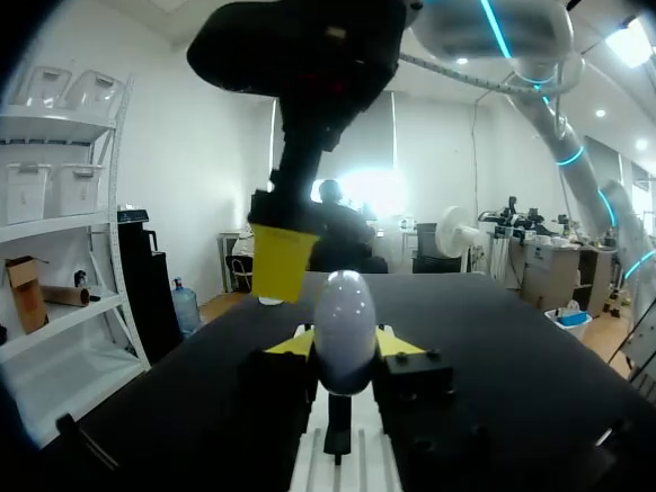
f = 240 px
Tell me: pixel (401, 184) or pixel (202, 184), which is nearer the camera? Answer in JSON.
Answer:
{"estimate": "pixel (202, 184)"}
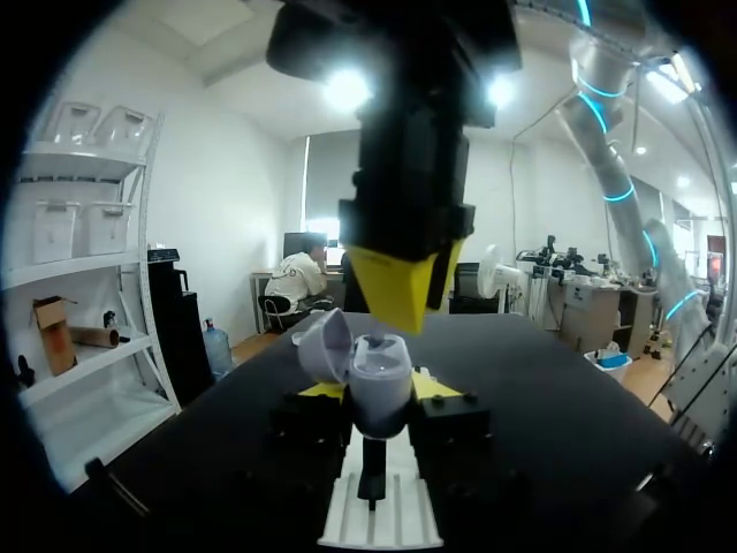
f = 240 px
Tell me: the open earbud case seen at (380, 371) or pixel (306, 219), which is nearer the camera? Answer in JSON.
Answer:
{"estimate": "open earbud case seen at (380, 371)"}
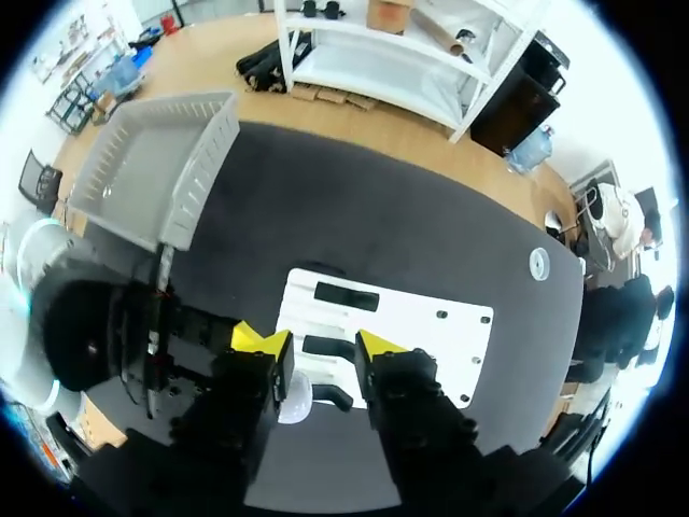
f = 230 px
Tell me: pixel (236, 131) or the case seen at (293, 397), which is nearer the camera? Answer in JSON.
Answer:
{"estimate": "case seen at (293, 397)"}
